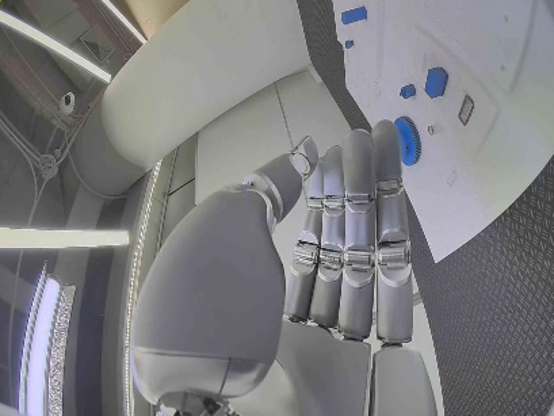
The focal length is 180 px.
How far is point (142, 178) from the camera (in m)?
1.697
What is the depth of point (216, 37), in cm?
102.2
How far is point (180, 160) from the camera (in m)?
2.182
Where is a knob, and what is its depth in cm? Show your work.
Pixel: (407, 141)
Edges: (405, 117), (413, 164)
Span in pixels = sqrt((413 - 405)**2 + (164 - 117)**2) = 48 px
Physical span ~ 5.4 cm
Distance from the camera = focal length * physical span / span in pixels = 180 * 5.4 / 48 = 20.3 cm
